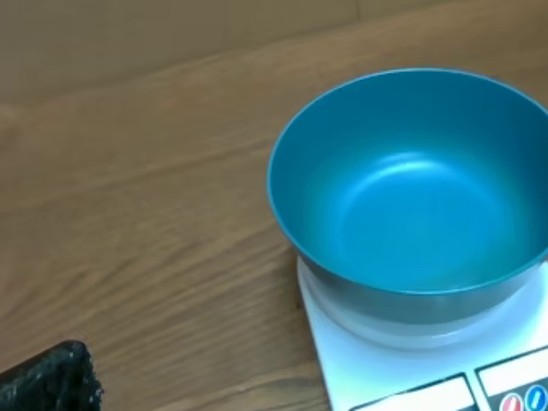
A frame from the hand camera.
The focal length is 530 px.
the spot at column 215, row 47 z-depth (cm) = 58
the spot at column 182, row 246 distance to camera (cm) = 41
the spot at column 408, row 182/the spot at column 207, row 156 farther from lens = spot at column 207, row 156
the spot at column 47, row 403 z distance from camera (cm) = 9
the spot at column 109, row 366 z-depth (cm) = 35
